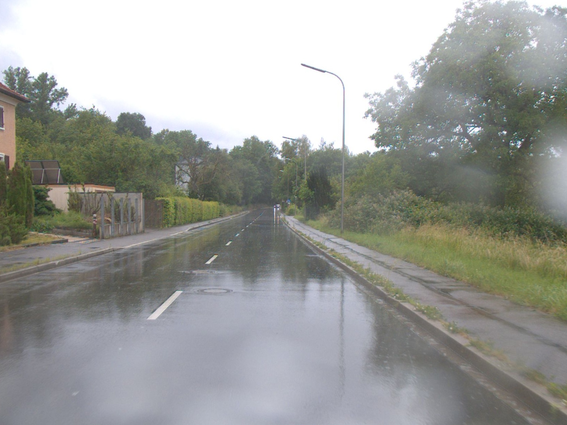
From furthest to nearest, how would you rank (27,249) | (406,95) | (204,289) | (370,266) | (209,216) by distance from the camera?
(209,216) → (406,95) → (27,249) → (370,266) → (204,289)

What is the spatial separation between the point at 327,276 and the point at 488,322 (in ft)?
170

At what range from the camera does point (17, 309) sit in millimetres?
22296

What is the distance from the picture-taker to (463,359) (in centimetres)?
646

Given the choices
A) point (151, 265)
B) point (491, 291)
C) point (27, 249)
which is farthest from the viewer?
point (151, 265)

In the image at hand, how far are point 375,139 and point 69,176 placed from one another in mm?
23404

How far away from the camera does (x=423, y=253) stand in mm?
16176

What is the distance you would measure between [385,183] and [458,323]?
2505cm

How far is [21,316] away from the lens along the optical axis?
22467mm

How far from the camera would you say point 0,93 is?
3736 cm

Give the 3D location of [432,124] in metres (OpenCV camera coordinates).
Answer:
(10.21, -5.75, 40.38)

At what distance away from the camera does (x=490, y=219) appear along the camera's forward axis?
32.6 metres

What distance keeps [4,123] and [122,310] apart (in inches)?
1367

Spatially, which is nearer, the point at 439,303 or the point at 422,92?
the point at 439,303

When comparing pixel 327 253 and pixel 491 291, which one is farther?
pixel 327 253

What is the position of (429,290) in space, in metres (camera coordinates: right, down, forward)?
(2.57, 1.31, 10.44)

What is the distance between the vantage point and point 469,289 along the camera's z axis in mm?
10759

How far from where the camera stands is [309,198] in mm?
59221

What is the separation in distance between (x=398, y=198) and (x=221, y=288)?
69.5 feet

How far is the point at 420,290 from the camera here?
10.5 metres

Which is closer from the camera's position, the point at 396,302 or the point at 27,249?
the point at 396,302

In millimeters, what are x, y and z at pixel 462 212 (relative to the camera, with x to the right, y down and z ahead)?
(9480, 12, 31472)

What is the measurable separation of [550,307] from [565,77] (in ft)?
90.7
